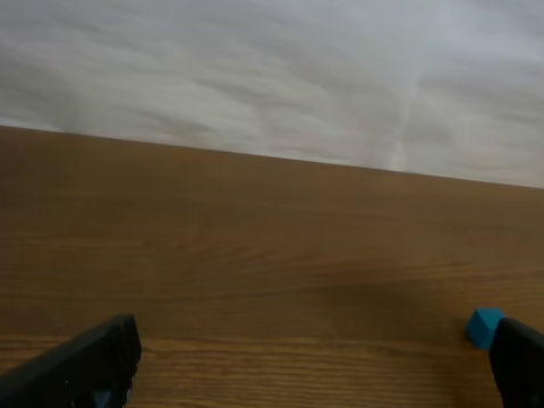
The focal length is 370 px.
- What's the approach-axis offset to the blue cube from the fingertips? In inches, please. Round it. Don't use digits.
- eight inches
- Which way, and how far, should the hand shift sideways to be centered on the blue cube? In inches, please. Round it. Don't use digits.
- right by six inches
